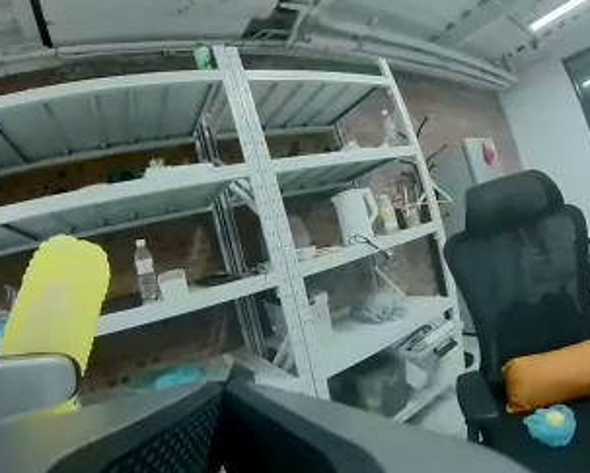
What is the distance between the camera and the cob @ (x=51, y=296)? 12.0 centimetres.
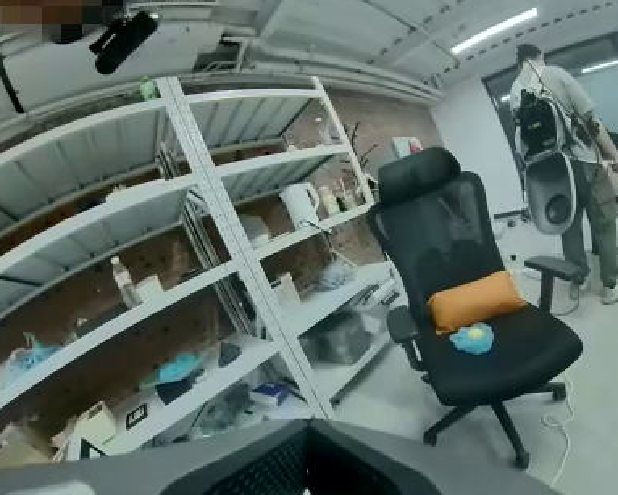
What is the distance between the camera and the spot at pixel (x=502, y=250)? 240.2 centimetres.
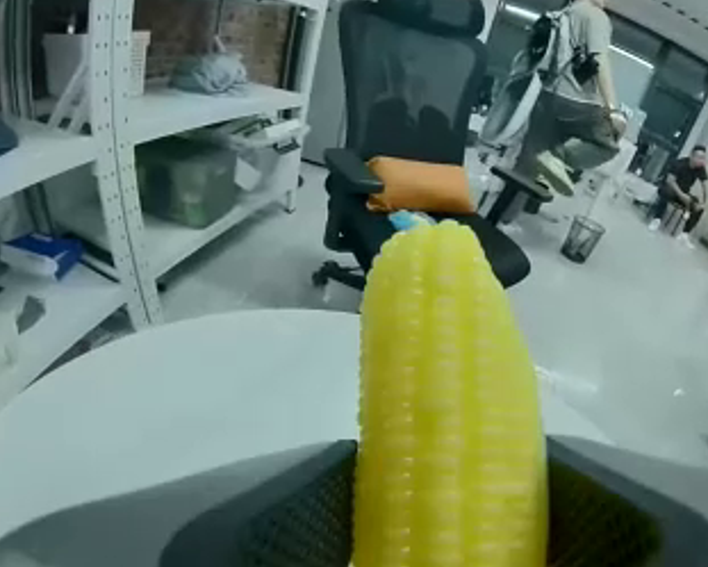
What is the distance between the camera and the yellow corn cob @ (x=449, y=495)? 7.9 centimetres.
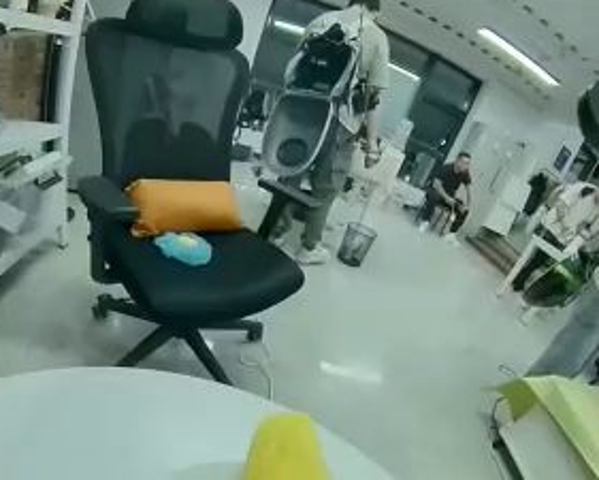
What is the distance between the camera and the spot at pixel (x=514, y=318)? 267.0 centimetres.
